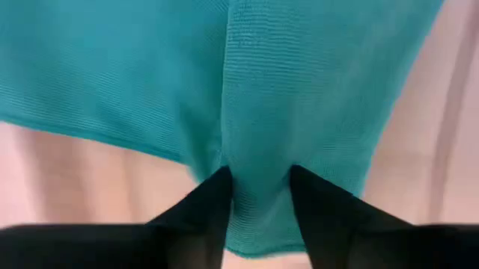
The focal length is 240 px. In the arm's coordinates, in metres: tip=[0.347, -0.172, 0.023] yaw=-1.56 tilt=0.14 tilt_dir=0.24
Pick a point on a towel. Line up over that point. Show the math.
Towel: at (257, 168)
Spot straight below the gripper: (264, 179)
Gap right in the picture ~ -0.003 m
Gap up in the picture ~ 0.007 m
Picture right, in the arm's axes = (cos(yaw), sin(yaw)) = (cos(-1.56), sin(-1.56)) = (0.011, -1.000)
Picture up, in the arm's axes = (-sin(yaw), cos(yaw)) = (1.000, 0.011)
Move = gap right * picture right + gap up * picture up = -0.003 * (0.011, -1.000) + 0.007 * (1.000, 0.011) = (0.007, 0.003) m
Goal = tip + move = (0.347, -0.172) + (0.007, 0.003) = (0.354, -0.169) m
Distance to move = sqrt(0.007**2 + 0.003**2) = 0.008 m
Already lined up (within 0.02 m)? 0.008 < 0.02, so yes
